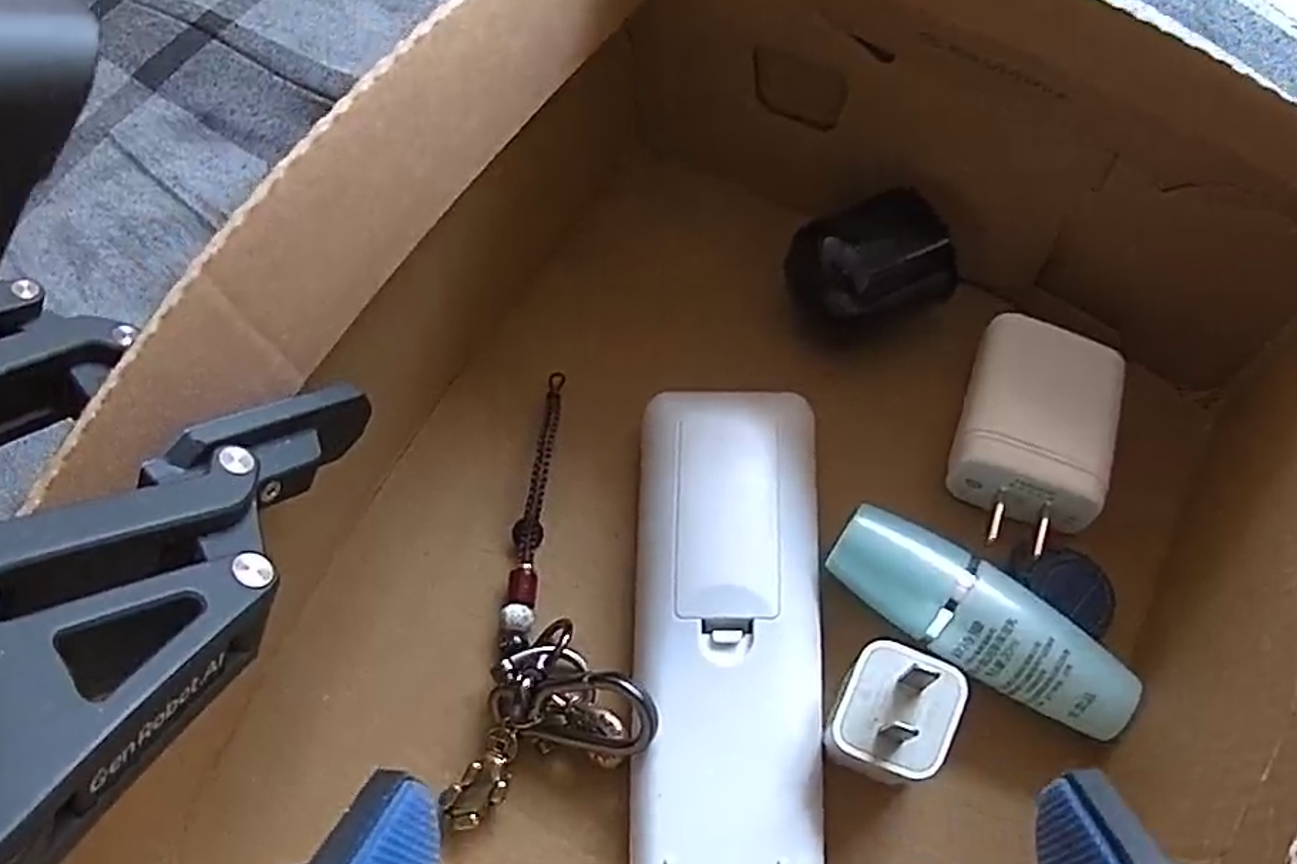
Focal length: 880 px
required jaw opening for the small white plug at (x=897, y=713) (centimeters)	3
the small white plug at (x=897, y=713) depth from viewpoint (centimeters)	19
